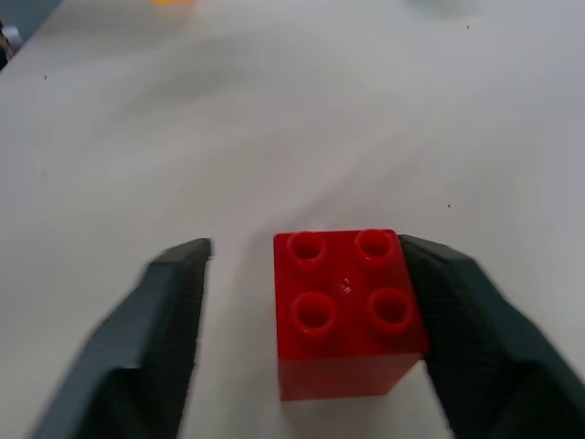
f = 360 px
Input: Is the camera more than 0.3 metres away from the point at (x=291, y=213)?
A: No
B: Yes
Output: A
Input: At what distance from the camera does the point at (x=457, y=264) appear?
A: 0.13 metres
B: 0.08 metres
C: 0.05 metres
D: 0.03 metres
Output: B
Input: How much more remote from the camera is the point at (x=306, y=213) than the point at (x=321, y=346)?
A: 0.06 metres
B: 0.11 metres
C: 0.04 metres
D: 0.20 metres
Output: A
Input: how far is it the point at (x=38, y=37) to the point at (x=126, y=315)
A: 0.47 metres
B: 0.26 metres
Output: B
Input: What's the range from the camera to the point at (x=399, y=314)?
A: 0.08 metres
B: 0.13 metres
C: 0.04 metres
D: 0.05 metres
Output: A
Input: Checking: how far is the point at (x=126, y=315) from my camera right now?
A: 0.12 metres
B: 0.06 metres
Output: B
